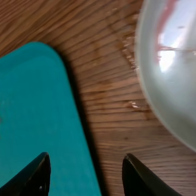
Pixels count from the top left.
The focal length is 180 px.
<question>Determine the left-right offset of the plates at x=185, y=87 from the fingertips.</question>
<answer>Roughly 3.4 inches to the right.</answer>
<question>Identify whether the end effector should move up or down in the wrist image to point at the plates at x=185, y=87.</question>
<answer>Up, toward the plates at x=185, y=87.</answer>
